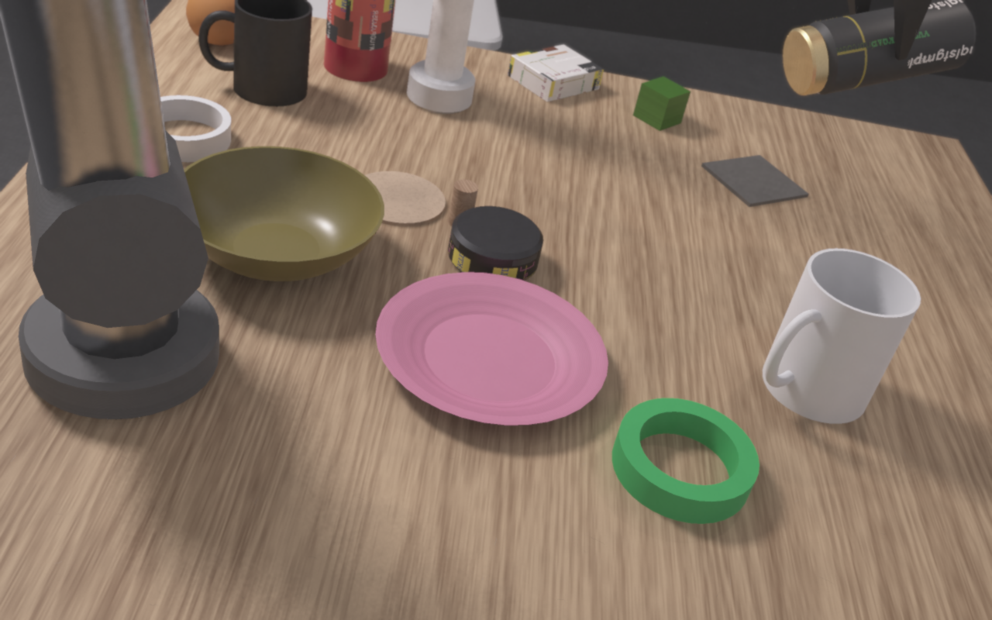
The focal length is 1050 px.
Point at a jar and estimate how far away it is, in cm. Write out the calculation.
Pixel: (873, 49)
Opposite edges: (783, 65), (975, 27)
Span in pixels = √((975 - 783)² + (65 - 27)²) = 196 px
Physical span ≈ 15.7 cm
Distance = focal length · physical span / span in pixels = 1050 · 15.7 / 196 = 84.1 cm
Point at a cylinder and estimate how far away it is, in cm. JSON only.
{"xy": [462, 198], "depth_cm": 98.6}
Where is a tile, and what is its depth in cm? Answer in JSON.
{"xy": [755, 180], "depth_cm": 117.8}
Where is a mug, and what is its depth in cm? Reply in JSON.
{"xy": [266, 49], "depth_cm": 109.6}
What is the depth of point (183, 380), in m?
0.747
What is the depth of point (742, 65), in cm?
356.1
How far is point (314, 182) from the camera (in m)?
0.973
